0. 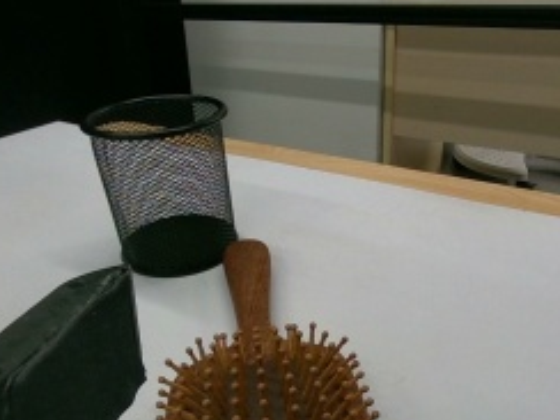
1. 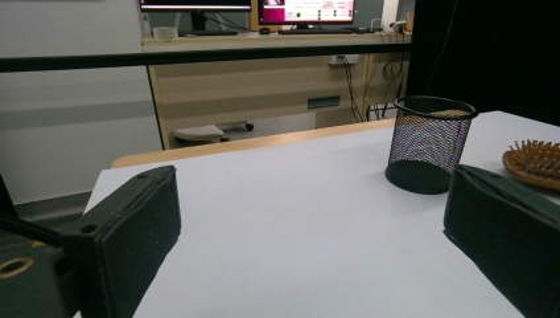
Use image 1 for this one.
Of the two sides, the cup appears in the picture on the right.
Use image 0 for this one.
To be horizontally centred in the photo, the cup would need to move right.
